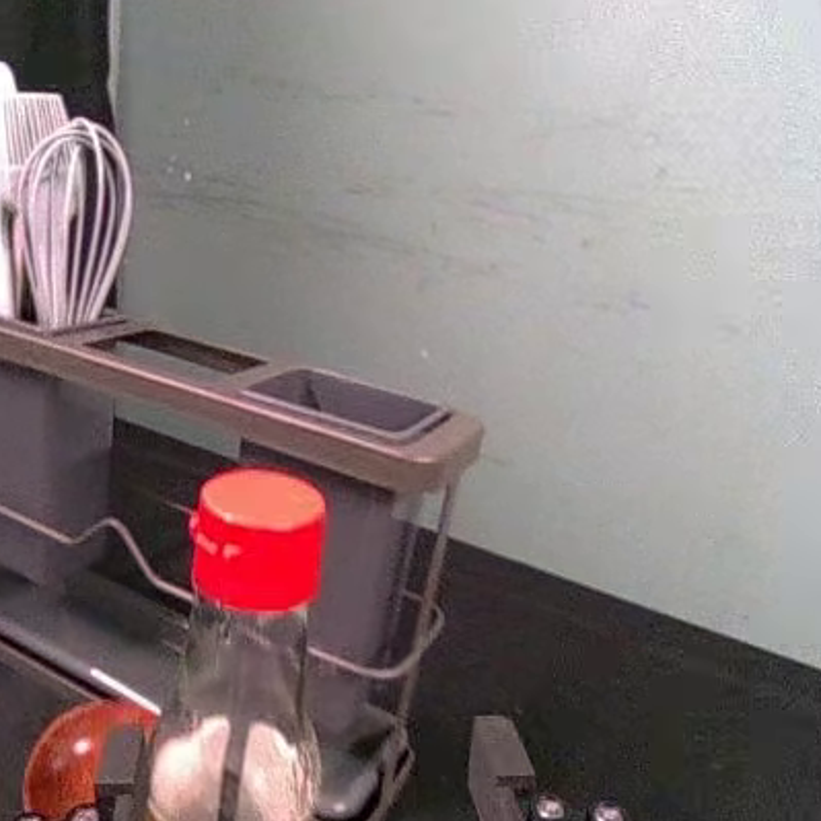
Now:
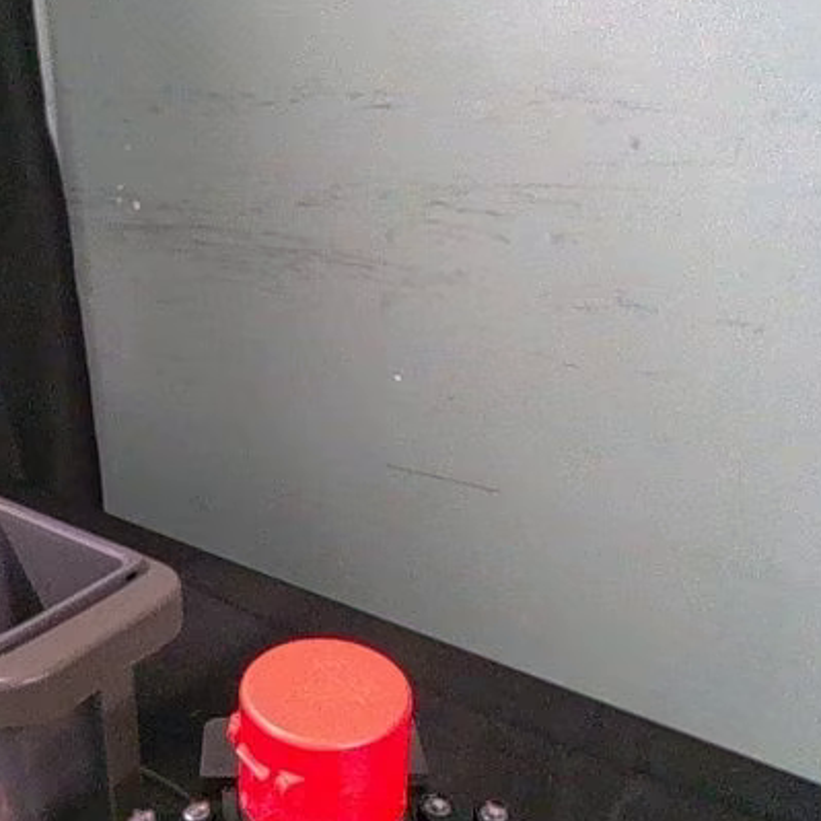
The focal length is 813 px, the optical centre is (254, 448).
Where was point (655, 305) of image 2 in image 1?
[662, 308]
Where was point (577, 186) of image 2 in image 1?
[607, 200]
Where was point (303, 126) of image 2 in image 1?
[364, 121]
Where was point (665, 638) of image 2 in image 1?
[637, 596]
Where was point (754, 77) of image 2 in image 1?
[766, 126]
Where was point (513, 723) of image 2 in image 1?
[578, 615]
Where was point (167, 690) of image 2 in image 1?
hidden
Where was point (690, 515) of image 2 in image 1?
[670, 489]
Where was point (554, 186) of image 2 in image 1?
[588, 198]
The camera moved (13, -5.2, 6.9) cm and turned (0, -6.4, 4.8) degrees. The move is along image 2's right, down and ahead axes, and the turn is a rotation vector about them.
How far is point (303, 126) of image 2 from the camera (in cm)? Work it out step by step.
Match in image 1: (364, 121)
Lens distortion: small
Without the rotation = (364, 121) rotated by (0, 6.4, -4.8) degrees = (430, 102)
Disparity in x = 430 − 303 = 127 px
Pixels from centre = 430 − 254 = 176 px
Depth = (focal length × move right − pixels from centre × move ahead) ÷ disparity = (813 × 13 − 176 × 6.9) ÷ 127 = (10569 − 1214.4) ÷ 127 = 9354.6 ÷ 127 = 73.7 cm
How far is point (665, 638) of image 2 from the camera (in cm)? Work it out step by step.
Match in image 1: (637, 596)
Lens distortion: small
Without the rotation = (637, 596) rotated by (0, 6.4, -4.8) degrees = (767, 567)
Disparity in x = 767 − 665 = 102 px
Pixels from centre = 767 − 254 = 513 px
Depth = (focal length × move right − pixels from centre × move ahead) ÷ disparity = (813 × 13 − 513 × 6.9) ÷ 102 = (10569 − 3539.7) ÷ 102 = 7029.3 ÷ 102 = 68.9 cm
